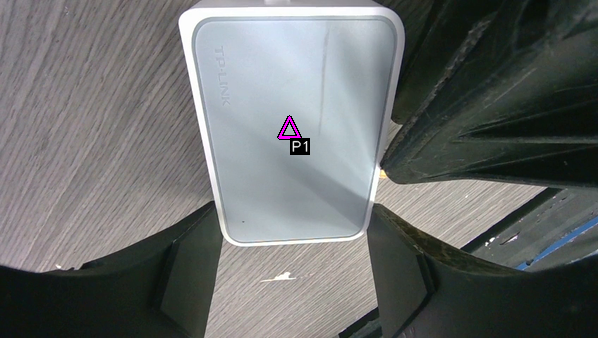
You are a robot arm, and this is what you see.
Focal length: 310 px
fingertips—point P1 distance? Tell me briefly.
approx 5.2cm
